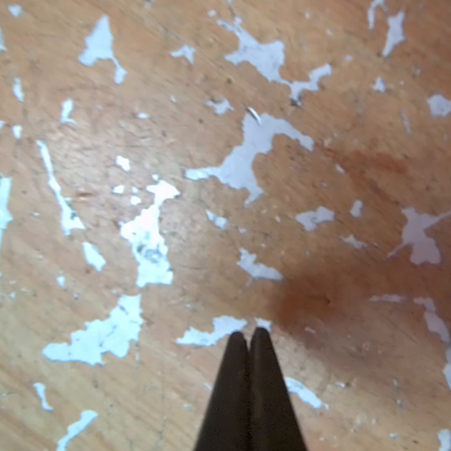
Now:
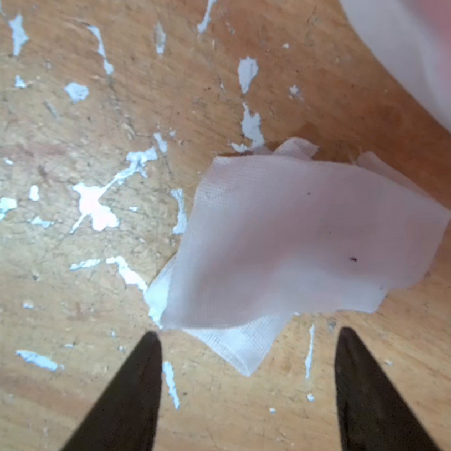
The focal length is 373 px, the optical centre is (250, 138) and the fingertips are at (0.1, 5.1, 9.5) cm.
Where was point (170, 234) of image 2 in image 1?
out of view
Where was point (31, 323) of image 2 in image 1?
[307, 350]
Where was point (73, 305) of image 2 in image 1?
[360, 341]
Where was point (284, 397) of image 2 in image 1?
out of view
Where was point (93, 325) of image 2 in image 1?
[375, 369]
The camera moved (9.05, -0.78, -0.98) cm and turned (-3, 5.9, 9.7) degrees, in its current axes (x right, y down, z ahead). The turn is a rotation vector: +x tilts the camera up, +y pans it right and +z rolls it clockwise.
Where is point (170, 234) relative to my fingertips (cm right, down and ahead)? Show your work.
In image 1: out of view, so can't triangulate
Estimated depth: about 12.4 cm
Right of the camera: about -2.6 cm
Down from the camera: about 3.0 cm
Offset = (right, down, depth) - fingertips = (-2.6, 3.0, 12.4) - (0.1, 5.1, 9.5) = (-2.7, -2.1, 2.9) cm
Would the fingertips close on that exact spot? no
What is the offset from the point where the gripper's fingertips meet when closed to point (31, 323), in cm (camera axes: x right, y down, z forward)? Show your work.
In image 1: (307, 350)
Lens distortion: small
Corrected for the turn = (307, 350) rotated by (3, -5.9, -9.7) degrees = (299, 313)
Shift in x = 299 - 31 = 268 px
Pixels from centre = 299 - 250 = 49 px
Depth = (focal length * move right - pixels from centre * move ahead) / shift = (373 * 9.05 - 49 * (-0.98)) / 268 = (3375.65 - (-48.02)) / 268 = 3423.67 / 268 = 12.8 cm
Right of the camera: about -7.5 cm
Down from the camera: about 5.9 cm
Offset = (right, down, depth) - fingertips = (-7.5, 5.9, 12.8) - (0.1, 5.1, 9.5) = (-7.6, 0.8, 3.3) cm
Would the fingertips close on that exact spot? no
